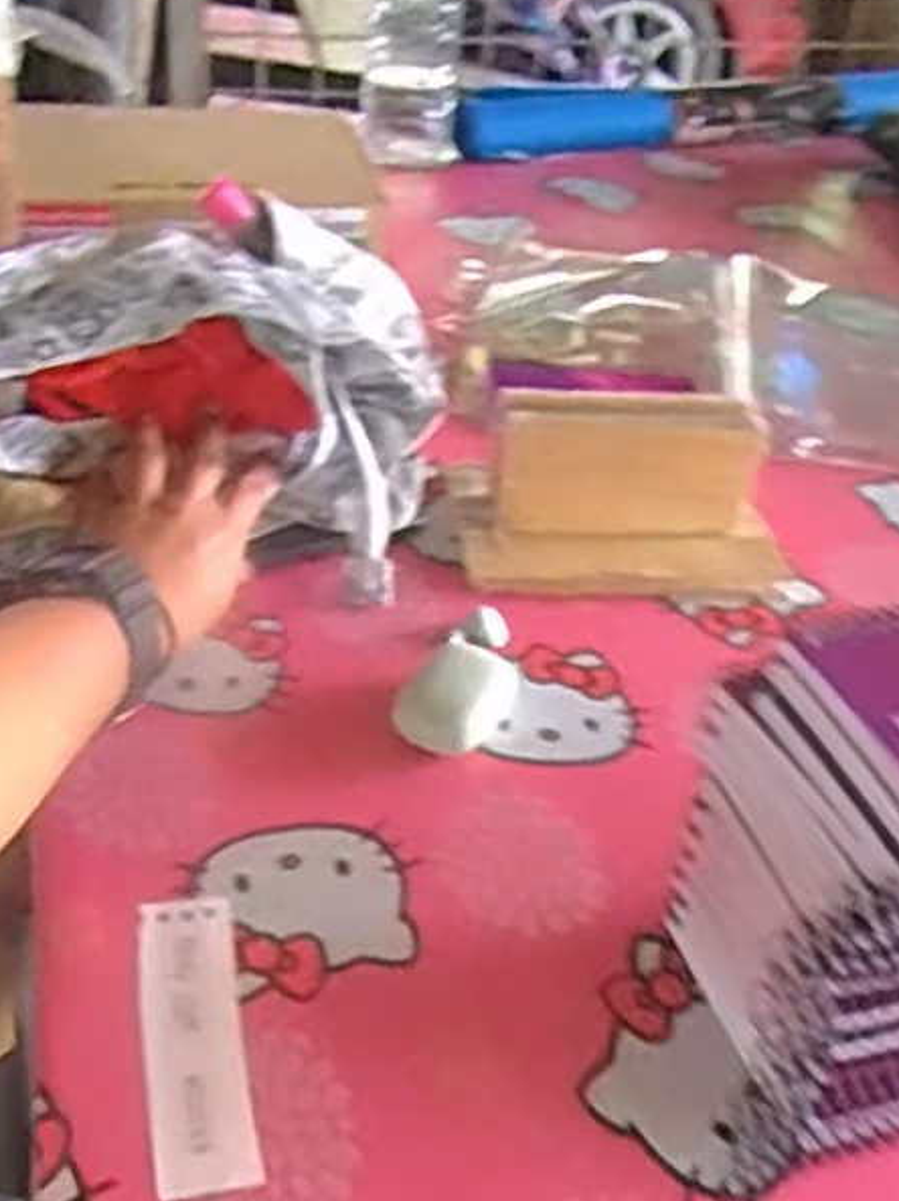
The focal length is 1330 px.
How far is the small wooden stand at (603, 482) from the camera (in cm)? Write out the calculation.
Edges: (461, 559), (786, 563)
True size ≈ 15.9 cm
Size in the image = √((786 − 461)² + (563 − 559)²) = 325 px
Distance = focal length × true size / size in the image = 1330 × 15.9 / 325 = 65.1 cm
